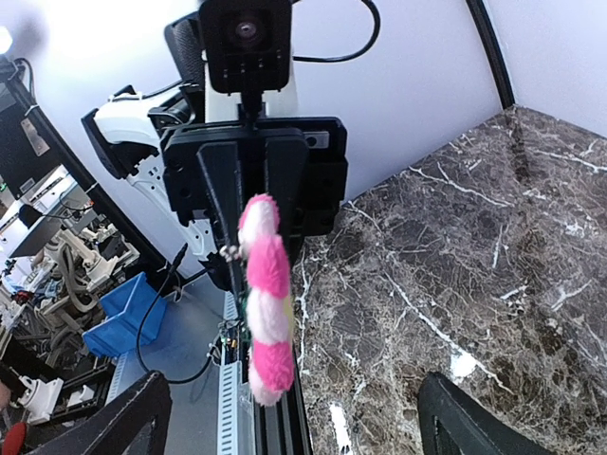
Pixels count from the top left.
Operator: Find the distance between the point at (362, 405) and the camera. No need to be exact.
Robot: Depth: 36 cm.
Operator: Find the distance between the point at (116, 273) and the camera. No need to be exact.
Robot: Depth: 121 cm.
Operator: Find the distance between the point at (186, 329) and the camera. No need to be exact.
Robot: Depth: 68 cm.
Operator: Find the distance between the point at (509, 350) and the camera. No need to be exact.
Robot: Depth: 30 cm.
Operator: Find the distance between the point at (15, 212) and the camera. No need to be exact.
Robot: Depth: 274 cm.
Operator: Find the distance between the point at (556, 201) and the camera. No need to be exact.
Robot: Depth: 40 cm.
